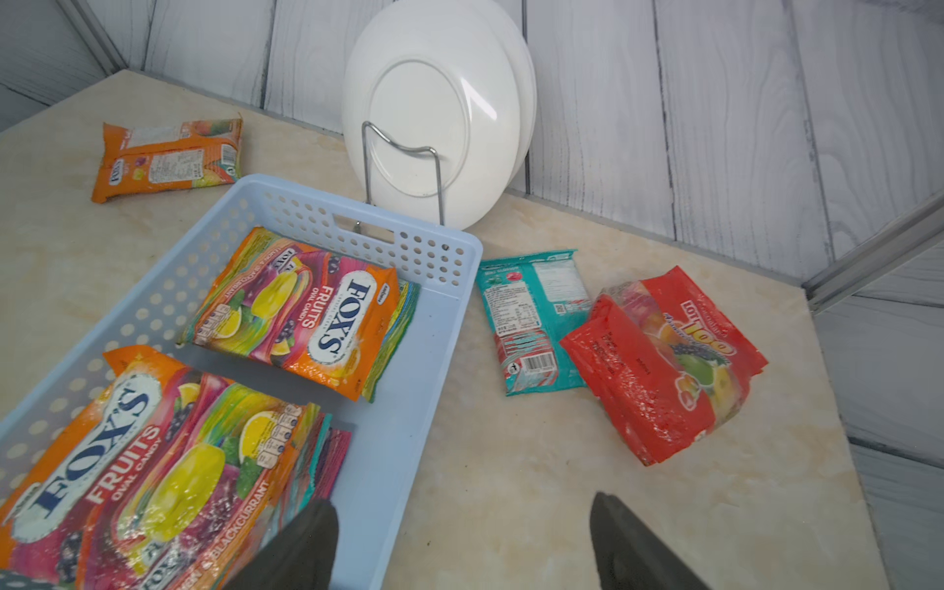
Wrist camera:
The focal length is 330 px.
If this photo were cropped to just its right half, would most of the red candy bag located at (663,357) survive the crop?
Answer:
Yes.
To approach the red candy bag located at (663,357), should a gripper at the image's centre head right or left in the picture?
Answer:
Right.
